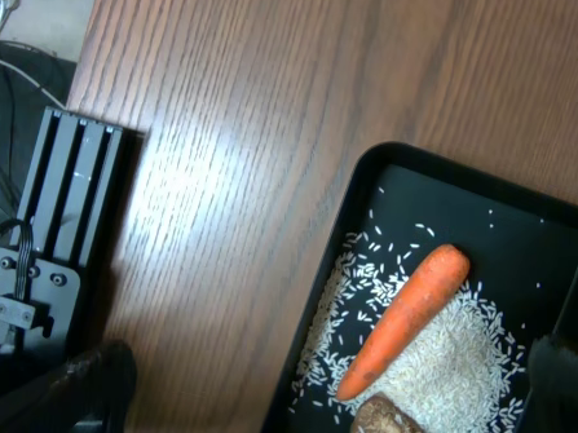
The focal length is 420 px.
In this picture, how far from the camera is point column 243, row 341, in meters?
about 0.319 m
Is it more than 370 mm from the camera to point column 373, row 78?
no
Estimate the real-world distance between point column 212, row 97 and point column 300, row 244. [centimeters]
about 12.4 cm
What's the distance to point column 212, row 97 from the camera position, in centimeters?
about 31.0 cm
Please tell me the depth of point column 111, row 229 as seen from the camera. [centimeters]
about 32.6 cm
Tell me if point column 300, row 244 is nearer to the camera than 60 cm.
yes
